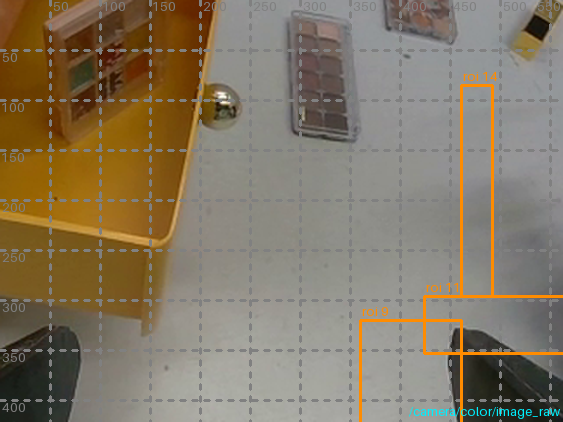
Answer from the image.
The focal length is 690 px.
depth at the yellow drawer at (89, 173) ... 13.8 inches
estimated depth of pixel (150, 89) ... 15.3 inches
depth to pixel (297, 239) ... 18.8 inches
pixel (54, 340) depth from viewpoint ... 5.4 inches
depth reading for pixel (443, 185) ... 21.2 inches
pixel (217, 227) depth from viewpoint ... 18.4 inches
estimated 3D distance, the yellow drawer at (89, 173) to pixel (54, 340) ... 8.8 inches
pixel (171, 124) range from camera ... 14.9 inches
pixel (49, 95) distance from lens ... 13.3 inches
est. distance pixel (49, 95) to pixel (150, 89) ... 2.6 inches
